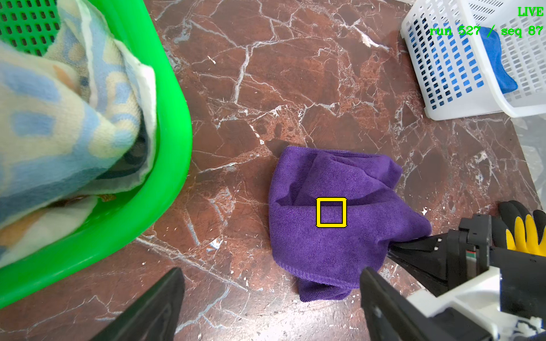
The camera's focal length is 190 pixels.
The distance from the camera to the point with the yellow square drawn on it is 20 cm.
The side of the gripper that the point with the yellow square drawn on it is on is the right.
